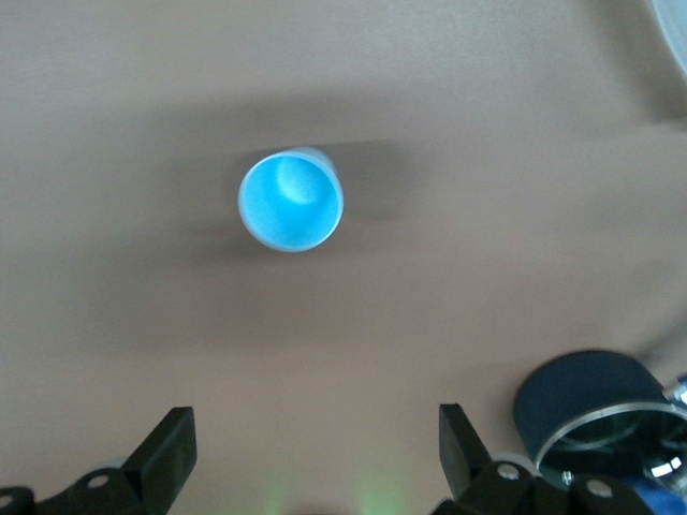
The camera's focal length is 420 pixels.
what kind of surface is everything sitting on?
it's a plain, smooth, light greyish-beige surface.

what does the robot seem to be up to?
probably reaching for a cup

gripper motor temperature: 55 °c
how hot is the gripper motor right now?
the gripper motor is at 55 °c.

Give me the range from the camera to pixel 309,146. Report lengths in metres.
0.372 m or so.

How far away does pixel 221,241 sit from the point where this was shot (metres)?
That's 0.416 m.

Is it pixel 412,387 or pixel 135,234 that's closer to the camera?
Pixel 135,234.

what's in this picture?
a robot's-eye view of a light blue cup on a pale surface, with black gripper fingers at the bottom, a dark round container at the lower right and part of a pale rounded object in the top right corner.

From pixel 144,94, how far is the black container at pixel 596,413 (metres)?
Best guess: 0.495 m.

